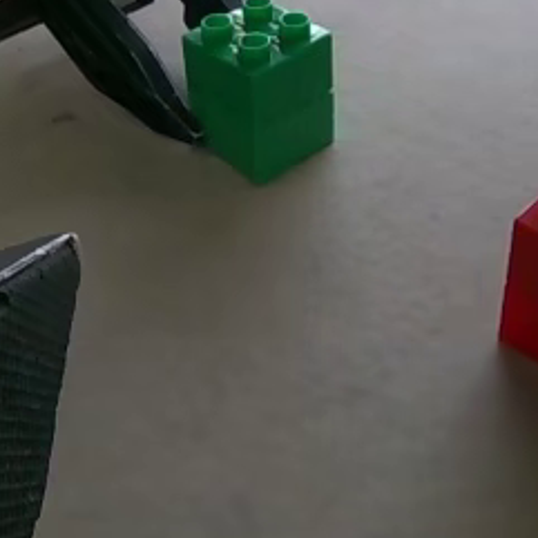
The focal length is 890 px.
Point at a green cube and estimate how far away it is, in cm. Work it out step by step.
Position in the image: (255, 61)
Endpoints: (234, 14), (302, 160)
Size in pixels = √((302 - 234)² + (160 - 14)²) = 161 px
Actual size ≈ 4.5 cm
Distance from the camera = focal length × actual size / size in pixels = 890 × 4.5 / 161 = 24.9 cm
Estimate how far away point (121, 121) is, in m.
0.28
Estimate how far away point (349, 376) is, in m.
0.19
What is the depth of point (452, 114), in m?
0.27
